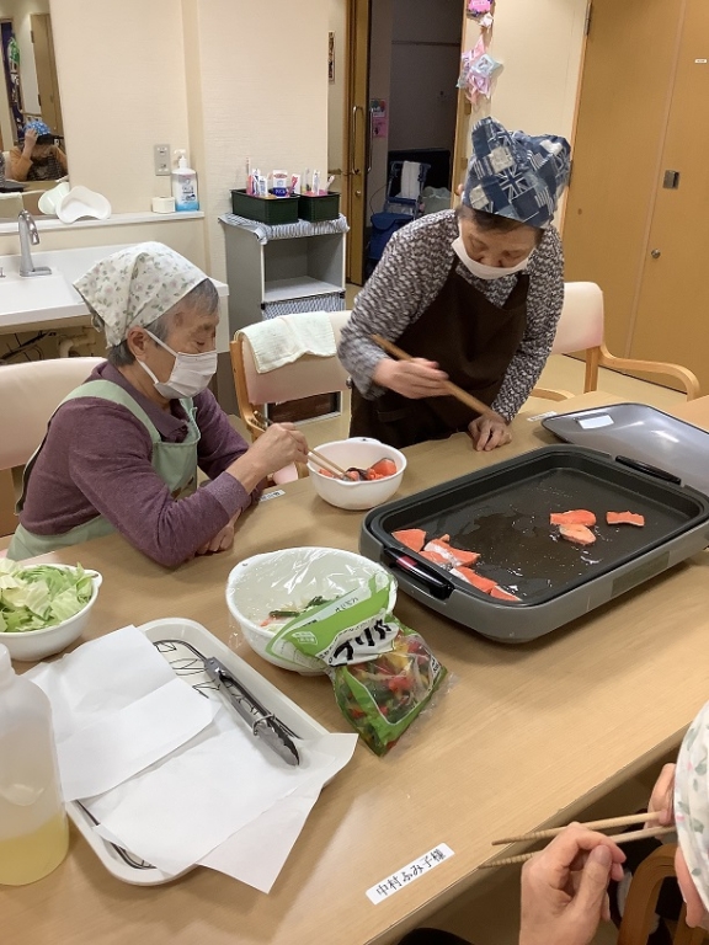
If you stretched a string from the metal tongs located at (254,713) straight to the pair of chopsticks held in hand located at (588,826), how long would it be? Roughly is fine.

0.4 m.

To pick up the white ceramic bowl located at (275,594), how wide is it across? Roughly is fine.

0.2 m.

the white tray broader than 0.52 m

No.

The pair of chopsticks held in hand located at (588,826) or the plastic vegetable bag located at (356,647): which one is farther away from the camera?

The plastic vegetable bag.

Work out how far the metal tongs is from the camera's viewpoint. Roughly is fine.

1.4 m.

